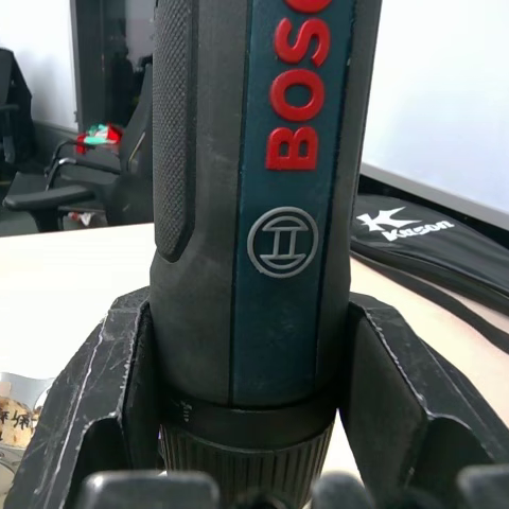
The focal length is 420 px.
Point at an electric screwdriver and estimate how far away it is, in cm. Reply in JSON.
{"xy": [261, 80], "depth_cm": 5.8}
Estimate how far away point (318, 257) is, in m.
0.07
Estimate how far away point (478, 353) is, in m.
0.41
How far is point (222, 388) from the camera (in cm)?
7.2
